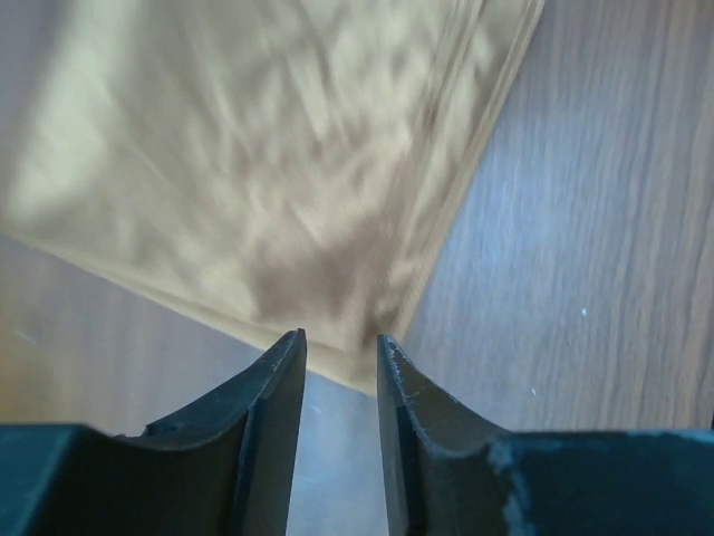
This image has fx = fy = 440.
| camera range to the spot at pixel (635, 128) | 9.0 inches |
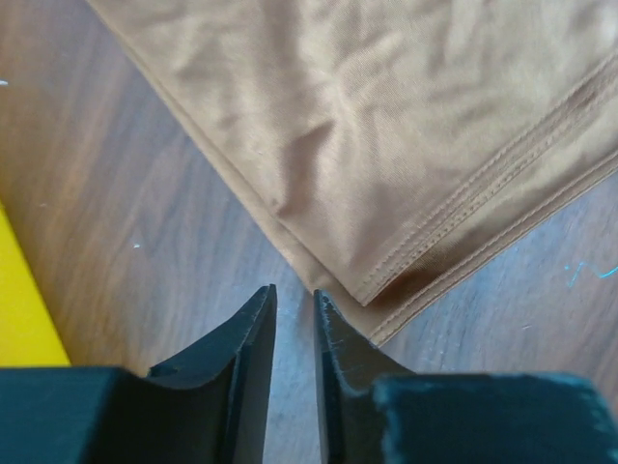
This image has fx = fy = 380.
| camera range to the spot at pixel (279, 391) | 7.5 inches |
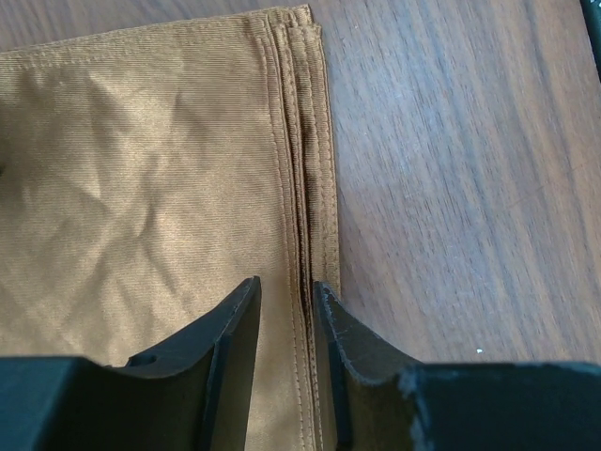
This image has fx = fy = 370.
| camera range to the spot at pixel (145, 366) | 2.6 inches |
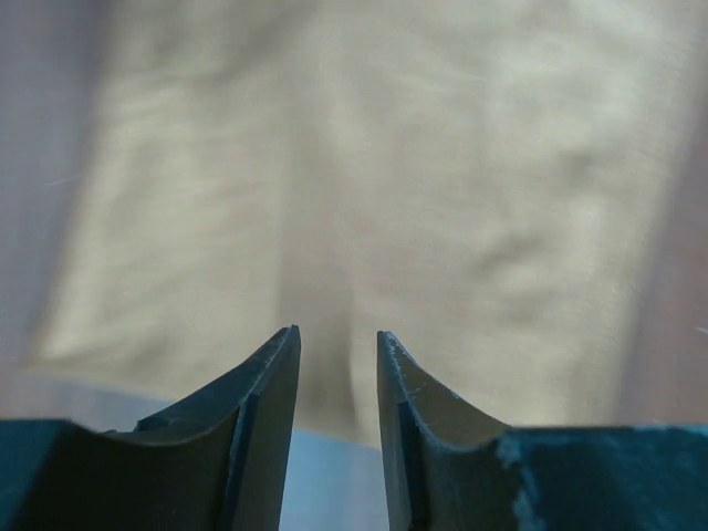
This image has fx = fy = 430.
| camera range to the spot at pixel (346, 106) | 7.4 inches |
